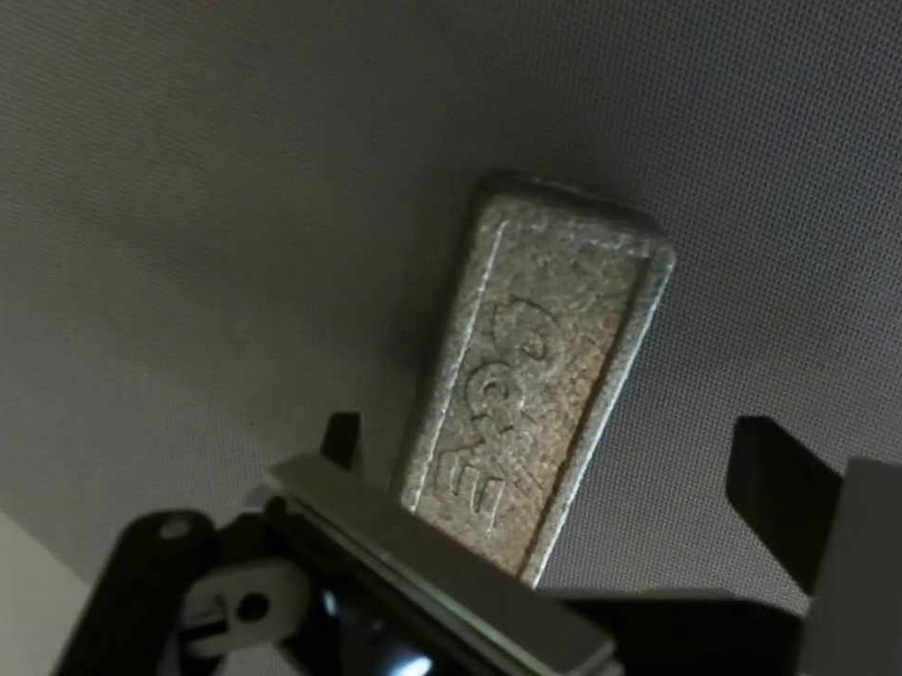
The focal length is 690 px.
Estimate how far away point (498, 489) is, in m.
0.195
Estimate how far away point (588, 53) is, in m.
0.170
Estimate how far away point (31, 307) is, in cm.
21.1
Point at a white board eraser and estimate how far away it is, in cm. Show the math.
Location: (534, 358)
Opposite edges: (442, 338), (612, 411)
Size in pixels = √((612 - 442)² + (411 - 338)²) = 185 px
Physical size ≈ 4.9 cm
Depth = focal length × physical size / size in pixels = 690 × 4.9 / 185 = 18.3 cm
